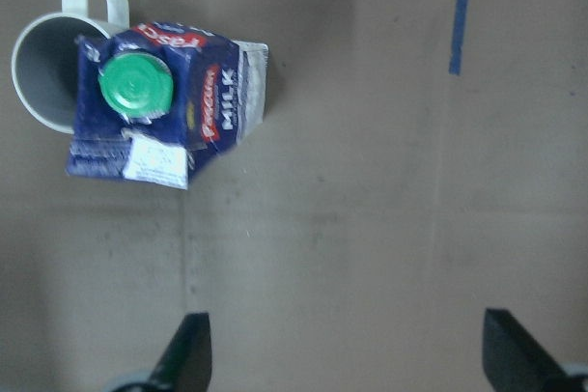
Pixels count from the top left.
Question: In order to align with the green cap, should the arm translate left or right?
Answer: For the green cap, it's left.

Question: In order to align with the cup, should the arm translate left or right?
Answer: For the cup, it's left.

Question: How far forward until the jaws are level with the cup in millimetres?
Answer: Looks like 186mm.

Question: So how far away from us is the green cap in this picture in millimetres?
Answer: Its depth is about 196mm.

